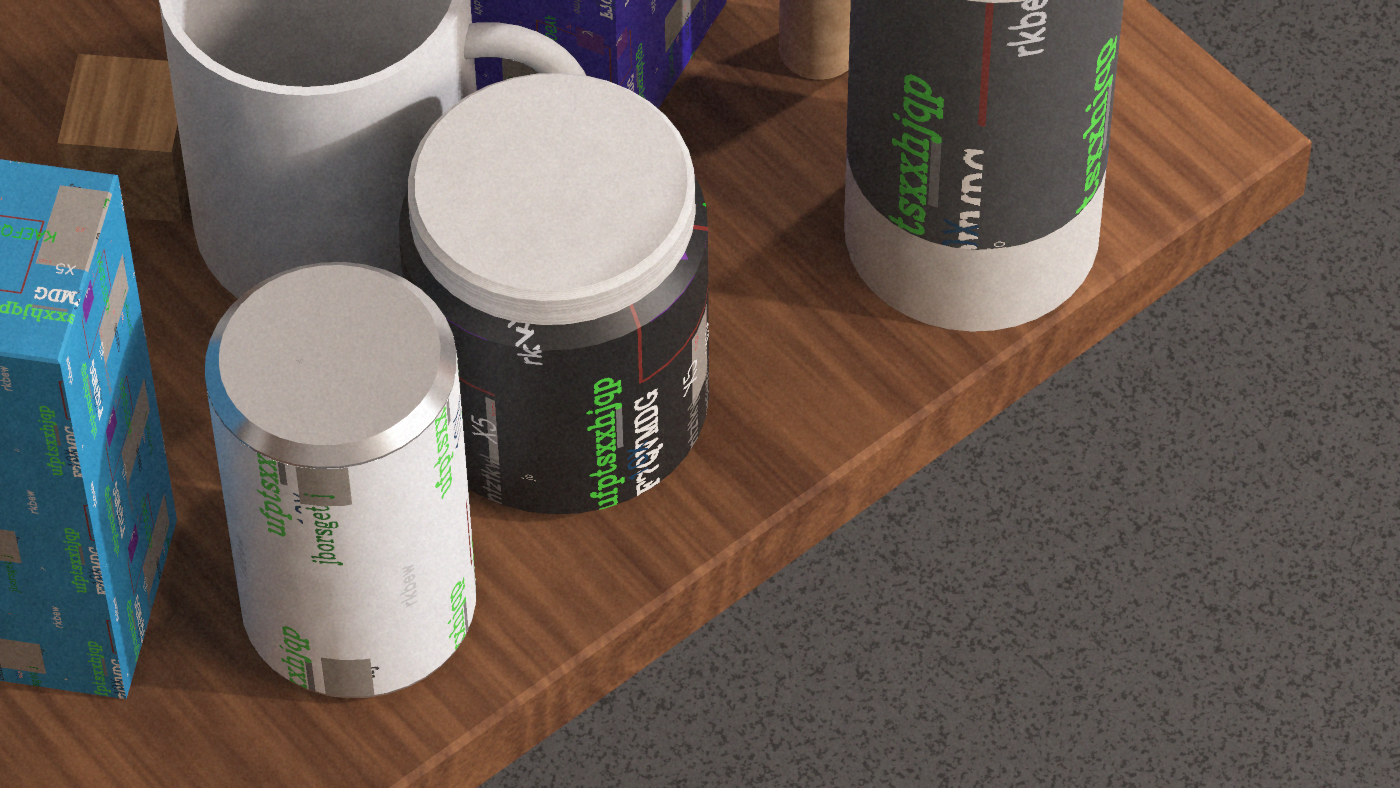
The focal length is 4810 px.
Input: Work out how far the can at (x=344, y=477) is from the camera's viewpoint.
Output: about 1.25 metres
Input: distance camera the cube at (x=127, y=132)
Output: about 1.41 metres
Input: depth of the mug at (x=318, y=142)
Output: about 1.34 metres
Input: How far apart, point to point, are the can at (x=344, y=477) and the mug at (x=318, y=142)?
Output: about 0.13 metres
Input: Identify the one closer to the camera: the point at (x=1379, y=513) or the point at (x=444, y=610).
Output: the point at (x=444, y=610)
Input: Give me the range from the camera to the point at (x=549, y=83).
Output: about 1.33 metres
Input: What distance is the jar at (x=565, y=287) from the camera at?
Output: about 1.29 metres
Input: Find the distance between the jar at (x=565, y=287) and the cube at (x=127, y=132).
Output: about 0.19 metres
